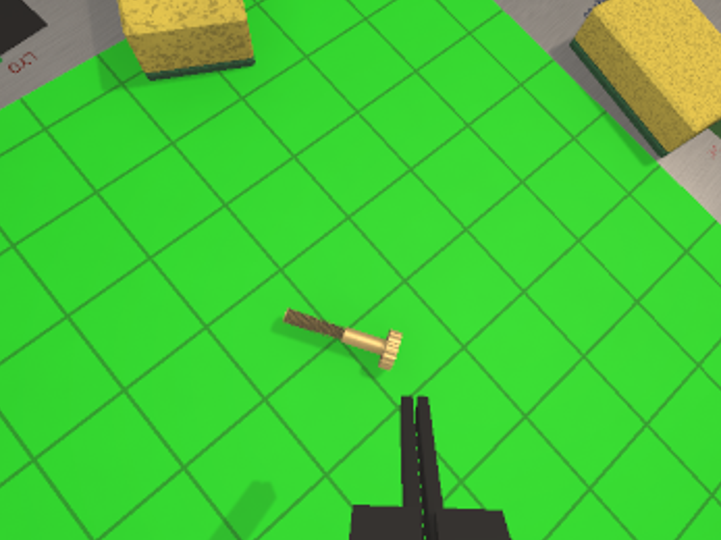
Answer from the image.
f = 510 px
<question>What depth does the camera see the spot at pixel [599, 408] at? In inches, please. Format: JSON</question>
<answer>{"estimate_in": 10.0}</answer>
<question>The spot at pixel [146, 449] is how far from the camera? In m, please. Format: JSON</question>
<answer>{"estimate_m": 0.236}</answer>
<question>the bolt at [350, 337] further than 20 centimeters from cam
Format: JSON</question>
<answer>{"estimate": true}</answer>
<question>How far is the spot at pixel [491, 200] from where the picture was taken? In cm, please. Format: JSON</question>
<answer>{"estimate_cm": 28.1}</answer>
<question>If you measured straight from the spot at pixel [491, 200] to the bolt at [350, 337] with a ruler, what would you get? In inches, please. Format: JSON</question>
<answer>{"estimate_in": 4.4}</answer>
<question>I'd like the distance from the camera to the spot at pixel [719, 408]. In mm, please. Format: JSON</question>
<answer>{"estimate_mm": 258}</answer>
